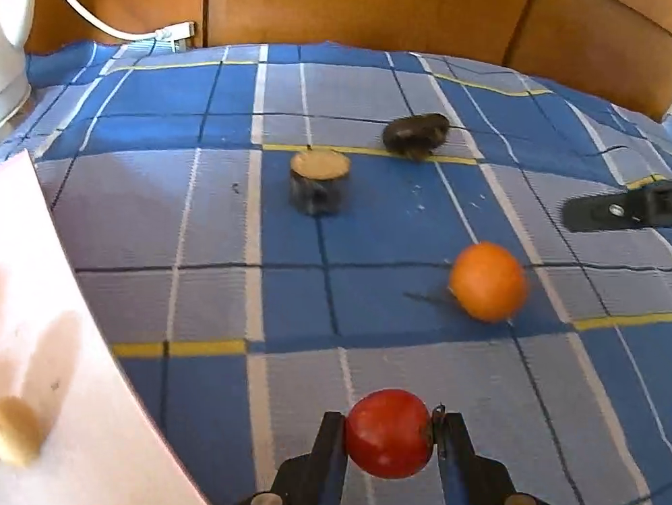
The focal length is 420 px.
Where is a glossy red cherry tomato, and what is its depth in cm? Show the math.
Location: (387, 428)
Opposite edges: (389, 389), (389, 478)
Apparent size = 478 - 389 = 89 px
Real size ≈ 2.4 cm
Depth = focal length × real size / apparent size = 420 × 2.4 / 89 = 11.3 cm
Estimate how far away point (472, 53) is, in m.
0.46
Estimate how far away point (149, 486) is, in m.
0.13
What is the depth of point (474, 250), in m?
0.20
